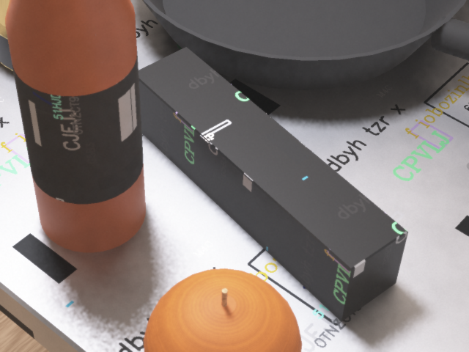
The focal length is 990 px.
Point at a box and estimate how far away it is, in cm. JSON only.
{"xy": [270, 183], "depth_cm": 52.0}
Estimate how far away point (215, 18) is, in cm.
67.9
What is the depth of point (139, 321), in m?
0.511
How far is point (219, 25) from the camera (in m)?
0.674
